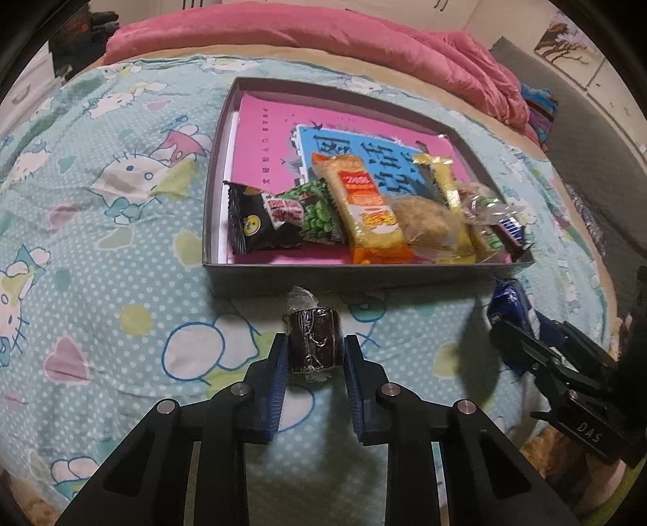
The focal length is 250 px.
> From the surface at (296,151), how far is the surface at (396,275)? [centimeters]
13.5
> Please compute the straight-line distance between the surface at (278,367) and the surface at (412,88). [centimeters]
57.8
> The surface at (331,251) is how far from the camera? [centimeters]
15.3
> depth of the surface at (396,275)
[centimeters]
14.2
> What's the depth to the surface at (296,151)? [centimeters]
19.4
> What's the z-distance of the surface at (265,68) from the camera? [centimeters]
27.1
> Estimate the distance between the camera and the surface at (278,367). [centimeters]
9.4
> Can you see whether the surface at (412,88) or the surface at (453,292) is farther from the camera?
surface at (412,88)
